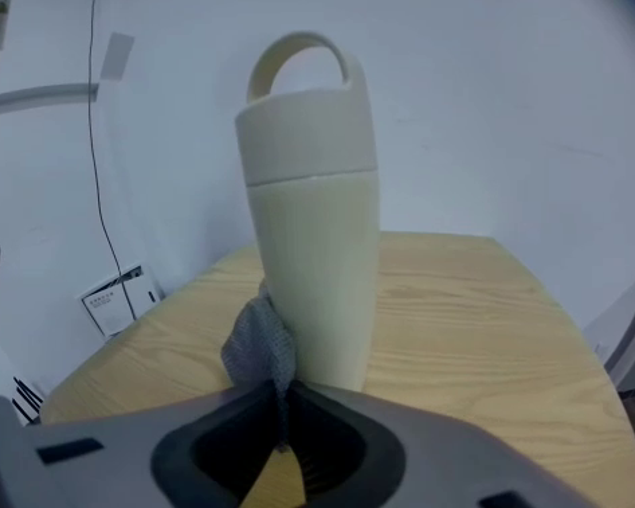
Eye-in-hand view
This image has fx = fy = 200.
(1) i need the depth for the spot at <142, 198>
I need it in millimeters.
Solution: 654
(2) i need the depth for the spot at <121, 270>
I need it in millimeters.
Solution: 595
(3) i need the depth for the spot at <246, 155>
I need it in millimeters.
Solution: 72
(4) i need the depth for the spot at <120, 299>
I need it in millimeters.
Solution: 526
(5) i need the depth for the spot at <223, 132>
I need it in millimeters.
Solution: 490
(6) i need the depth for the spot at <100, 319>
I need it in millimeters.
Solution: 475
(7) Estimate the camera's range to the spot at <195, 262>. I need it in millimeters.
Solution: 718
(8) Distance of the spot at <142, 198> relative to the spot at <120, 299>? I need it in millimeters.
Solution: 427
